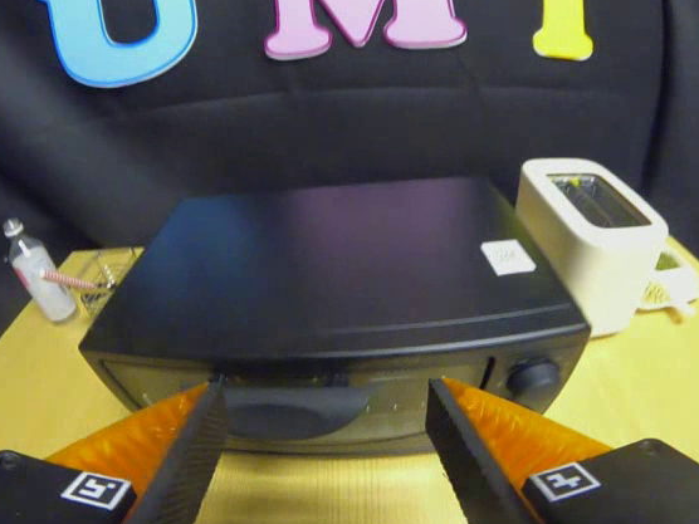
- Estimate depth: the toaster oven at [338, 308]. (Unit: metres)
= 0.245
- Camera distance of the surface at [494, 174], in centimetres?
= 75.6
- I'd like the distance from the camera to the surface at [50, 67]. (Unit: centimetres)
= 51.3
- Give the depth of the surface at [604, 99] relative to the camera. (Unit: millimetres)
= 685
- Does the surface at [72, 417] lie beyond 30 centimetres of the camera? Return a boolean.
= true
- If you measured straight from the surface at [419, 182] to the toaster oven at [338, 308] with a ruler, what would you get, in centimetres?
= 18.8
